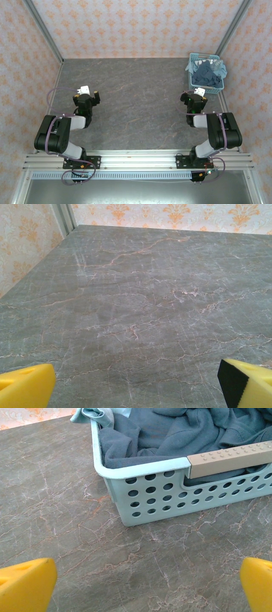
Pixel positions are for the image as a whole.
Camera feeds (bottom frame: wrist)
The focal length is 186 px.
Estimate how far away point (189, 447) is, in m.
0.179
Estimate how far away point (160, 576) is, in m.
0.160
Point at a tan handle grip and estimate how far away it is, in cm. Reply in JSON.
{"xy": [237, 458], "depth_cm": 13.0}
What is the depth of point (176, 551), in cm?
17.4
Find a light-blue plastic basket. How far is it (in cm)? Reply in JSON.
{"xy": [150, 494], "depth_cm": 15.4}
